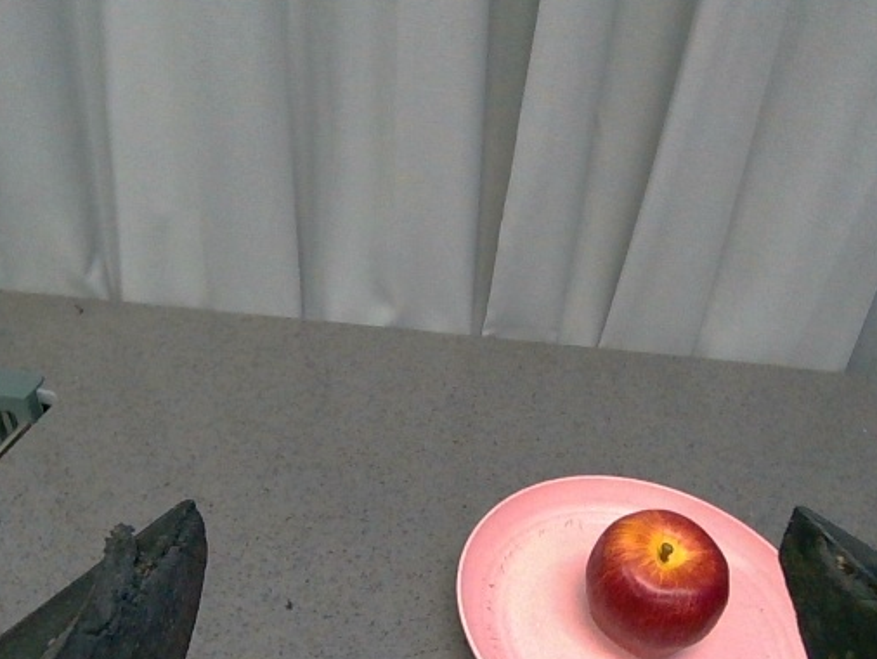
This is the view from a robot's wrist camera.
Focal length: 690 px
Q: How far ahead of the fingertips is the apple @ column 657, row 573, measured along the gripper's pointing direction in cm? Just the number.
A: 21
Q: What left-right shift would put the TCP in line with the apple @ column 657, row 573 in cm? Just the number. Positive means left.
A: -12
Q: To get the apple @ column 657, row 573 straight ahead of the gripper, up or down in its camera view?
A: down
